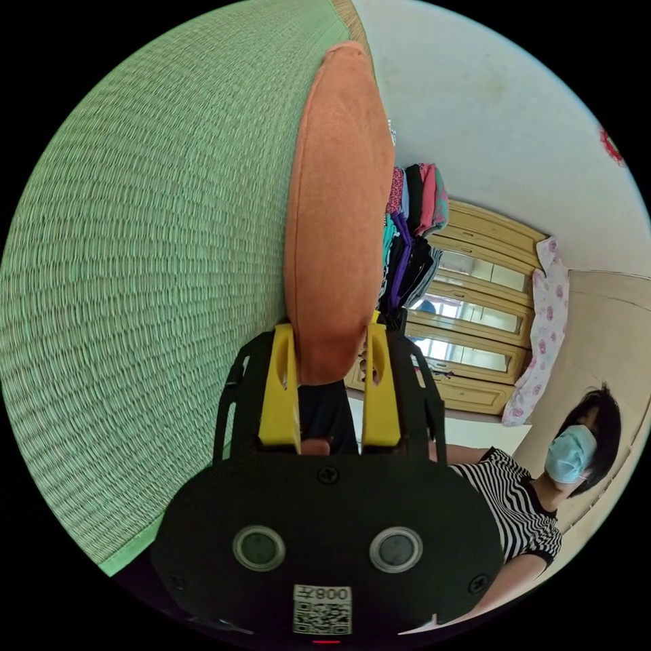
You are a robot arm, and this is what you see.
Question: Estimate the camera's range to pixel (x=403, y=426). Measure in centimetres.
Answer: 6.6 centimetres

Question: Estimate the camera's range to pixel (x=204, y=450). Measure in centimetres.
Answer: 11.4 centimetres

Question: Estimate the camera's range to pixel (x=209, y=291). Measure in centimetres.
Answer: 10.7 centimetres

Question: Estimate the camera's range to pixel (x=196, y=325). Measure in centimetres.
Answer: 10.2 centimetres

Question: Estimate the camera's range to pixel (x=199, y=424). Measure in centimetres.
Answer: 11.0 centimetres

